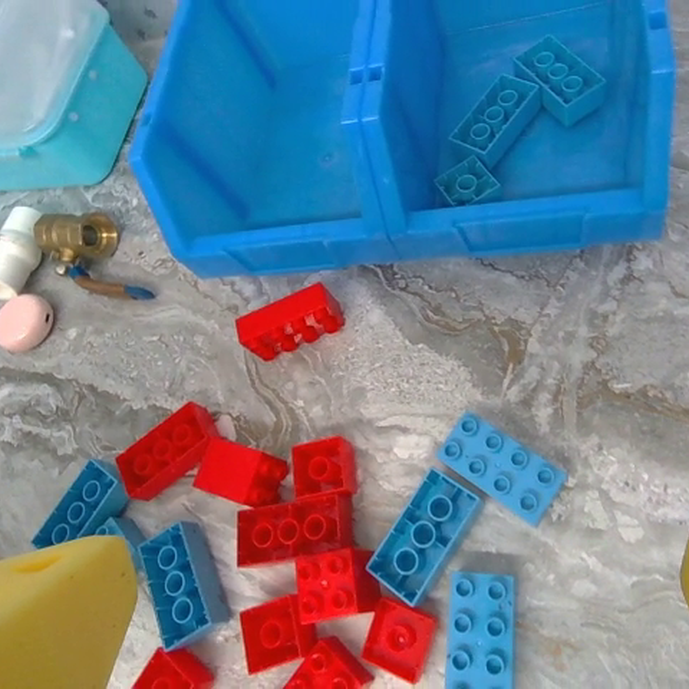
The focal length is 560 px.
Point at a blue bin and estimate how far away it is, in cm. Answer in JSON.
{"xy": [293, 147], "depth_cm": 45.6}
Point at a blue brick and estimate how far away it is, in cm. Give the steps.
Position in the image: (513, 474)
Edge pixels: (449, 434), (551, 500)
Size in the image = √((551 - 449)² + (500 - 434)²) = 121 px
Actual size ≈ 6.4 cm
Distance from the camera = focal length · actual size / size in the image = 560 · 6.4 / 121 = 29.6 cm
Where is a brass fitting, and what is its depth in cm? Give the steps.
Position in the image: (73, 237)
Edge pixels: (35, 240), (118, 237)
Size in the image = √((118 - 35)² + (240 - 237)²) = 83 px
Actual size ≈ 6.5 cm
Distance from the camera = focal length · actual size / size in the image = 560 · 6.5 / 83 = 43.9 cm
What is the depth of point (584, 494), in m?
0.297
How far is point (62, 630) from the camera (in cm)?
7.6
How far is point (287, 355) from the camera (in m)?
0.385
